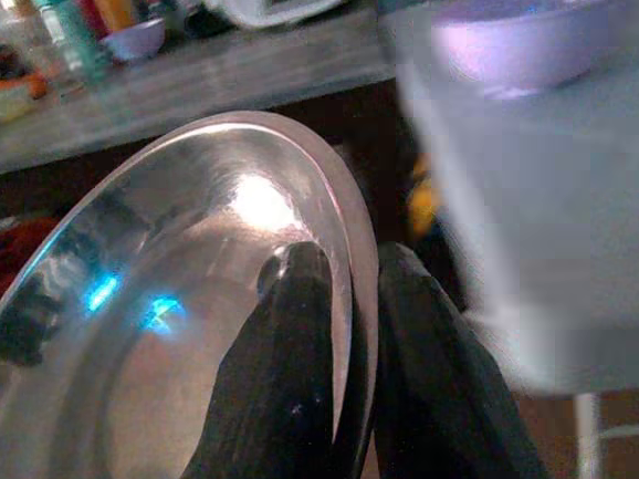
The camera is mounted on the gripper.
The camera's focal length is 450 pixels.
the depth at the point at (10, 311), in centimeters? 17.1
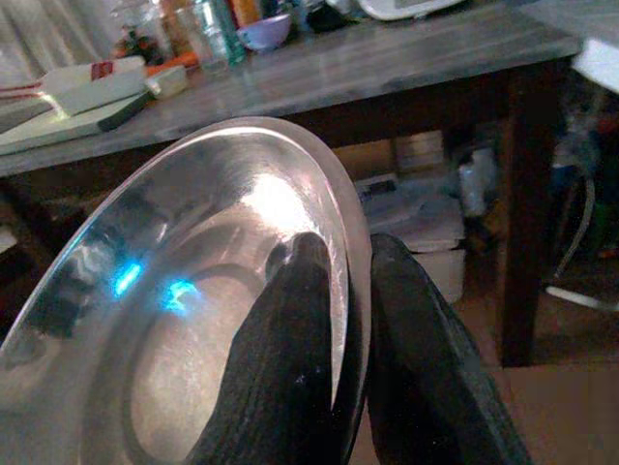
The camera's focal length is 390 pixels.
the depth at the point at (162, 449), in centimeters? 13.9
